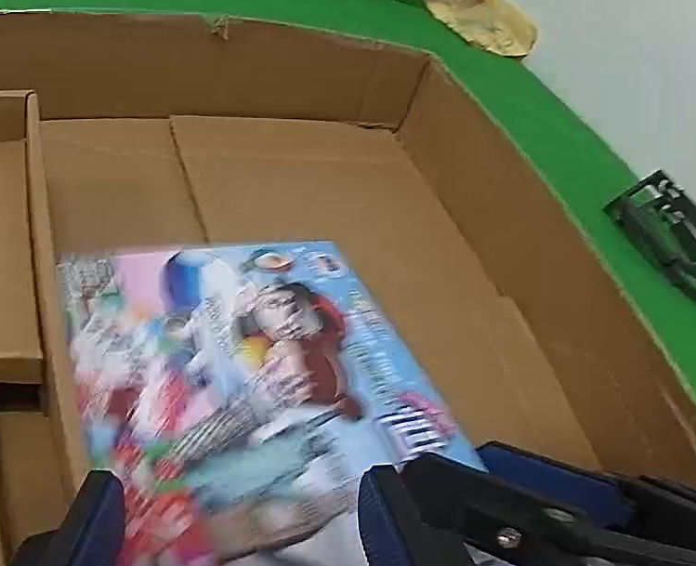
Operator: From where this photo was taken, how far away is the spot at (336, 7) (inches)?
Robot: 25.9 in
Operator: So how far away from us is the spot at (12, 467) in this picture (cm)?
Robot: 15.6 cm
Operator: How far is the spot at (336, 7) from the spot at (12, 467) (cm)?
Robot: 65.1 cm
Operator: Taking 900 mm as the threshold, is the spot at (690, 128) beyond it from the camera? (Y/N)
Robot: N
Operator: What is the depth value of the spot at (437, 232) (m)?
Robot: 0.355 m
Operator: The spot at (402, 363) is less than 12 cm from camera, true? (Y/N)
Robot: N
